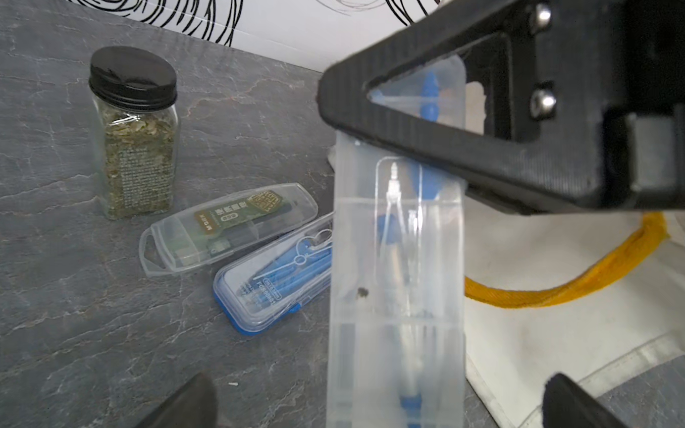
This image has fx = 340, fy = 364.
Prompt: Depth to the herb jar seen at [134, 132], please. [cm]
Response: approx. 21.5 centimetres

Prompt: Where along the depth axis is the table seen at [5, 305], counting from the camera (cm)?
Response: approx. 21.2 centimetres

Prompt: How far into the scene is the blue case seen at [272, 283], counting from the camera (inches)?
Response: approx. 10.2 inches

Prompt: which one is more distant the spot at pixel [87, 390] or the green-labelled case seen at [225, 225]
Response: the green-labelled case seen at [225, 225]

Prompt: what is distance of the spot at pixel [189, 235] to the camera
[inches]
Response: approx. 10.1 inches

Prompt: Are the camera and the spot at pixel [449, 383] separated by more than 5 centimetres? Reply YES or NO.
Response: YES

